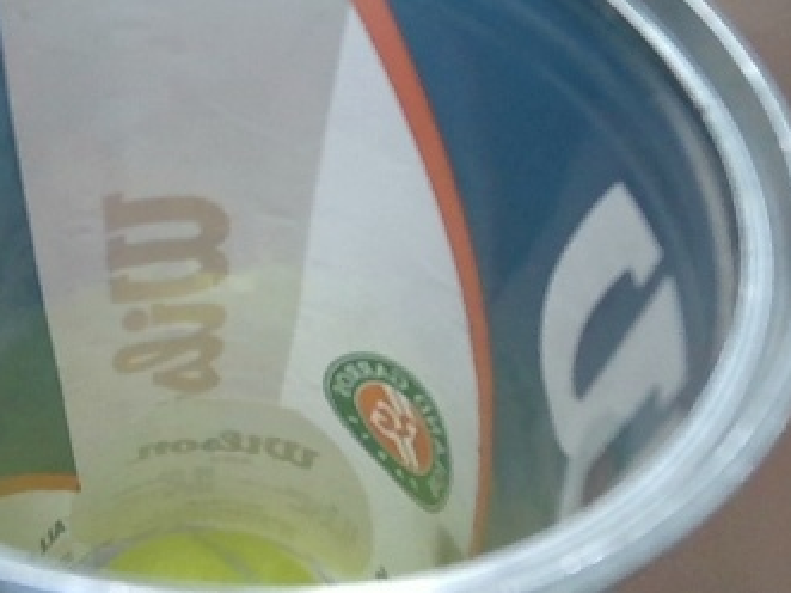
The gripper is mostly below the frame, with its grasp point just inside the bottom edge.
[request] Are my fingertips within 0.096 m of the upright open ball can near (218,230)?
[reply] Yes
